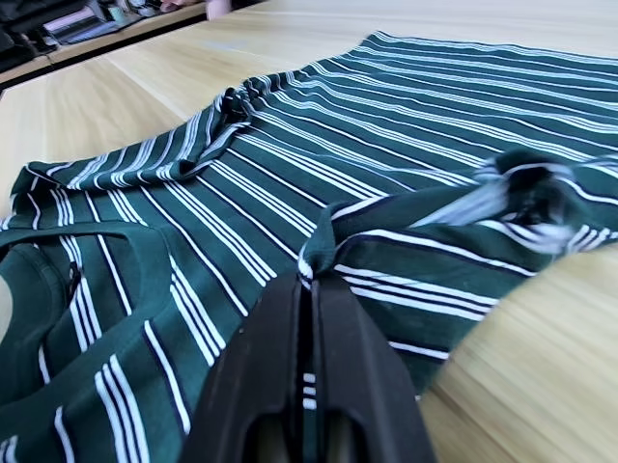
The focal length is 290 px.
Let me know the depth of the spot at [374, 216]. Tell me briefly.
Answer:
Approximately 128 mm.
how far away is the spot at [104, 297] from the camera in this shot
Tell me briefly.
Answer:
It's about 143 mm away.
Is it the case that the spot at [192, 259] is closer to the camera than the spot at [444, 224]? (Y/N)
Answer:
N
